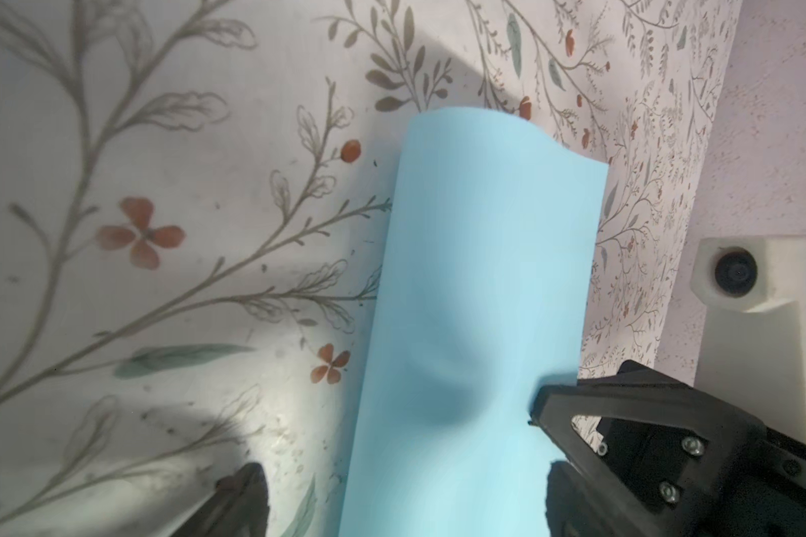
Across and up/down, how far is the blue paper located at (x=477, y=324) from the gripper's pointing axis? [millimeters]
right: 23; up: 27

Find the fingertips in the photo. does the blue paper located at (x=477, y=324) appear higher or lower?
higher

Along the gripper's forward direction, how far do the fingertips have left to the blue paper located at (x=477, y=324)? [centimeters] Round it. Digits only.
3

